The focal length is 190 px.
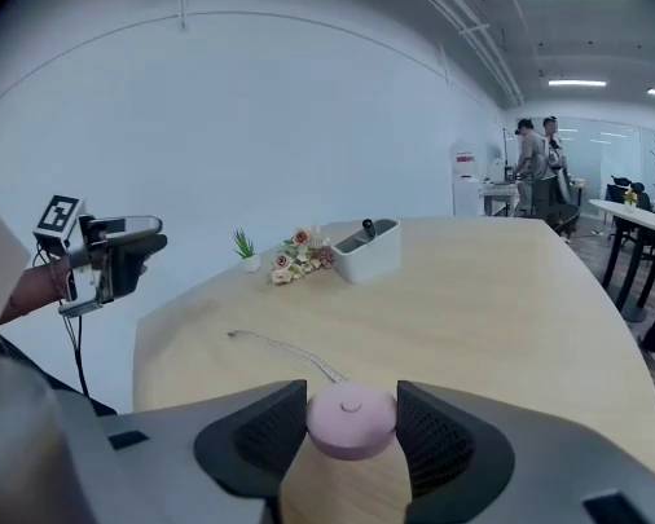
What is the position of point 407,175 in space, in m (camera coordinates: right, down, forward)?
(0.653, -0.748, 1.520)

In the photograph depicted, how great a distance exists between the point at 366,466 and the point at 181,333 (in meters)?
0.418

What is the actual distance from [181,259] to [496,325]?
106.8cm

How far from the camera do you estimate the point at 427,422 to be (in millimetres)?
56

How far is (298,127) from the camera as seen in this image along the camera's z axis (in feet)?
3.260

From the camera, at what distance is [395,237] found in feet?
1.126

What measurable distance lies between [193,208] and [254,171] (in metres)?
0.334

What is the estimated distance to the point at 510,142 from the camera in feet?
8.461

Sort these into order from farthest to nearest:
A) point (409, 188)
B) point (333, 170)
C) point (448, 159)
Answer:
point (448, 159), point (409, 188), point (333, 170)

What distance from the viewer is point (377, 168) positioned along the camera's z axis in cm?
133.4

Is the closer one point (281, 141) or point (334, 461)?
point (334, 461)

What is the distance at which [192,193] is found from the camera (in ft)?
2.589

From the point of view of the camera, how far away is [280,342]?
251 millimetres

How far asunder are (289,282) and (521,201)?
128.22 inches

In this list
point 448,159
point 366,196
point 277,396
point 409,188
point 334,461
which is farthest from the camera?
point 448,159

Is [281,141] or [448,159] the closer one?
[281,141]

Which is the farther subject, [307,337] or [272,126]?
[272,126]

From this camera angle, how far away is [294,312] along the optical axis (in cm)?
31.3

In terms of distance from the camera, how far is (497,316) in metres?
0.178

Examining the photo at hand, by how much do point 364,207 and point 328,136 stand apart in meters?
0.509

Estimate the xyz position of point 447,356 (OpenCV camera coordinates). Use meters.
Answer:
(0.117, 0.091, 0.156)

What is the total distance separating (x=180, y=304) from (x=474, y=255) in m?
0.777

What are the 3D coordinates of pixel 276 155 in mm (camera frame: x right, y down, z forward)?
(-269, -549, 960)
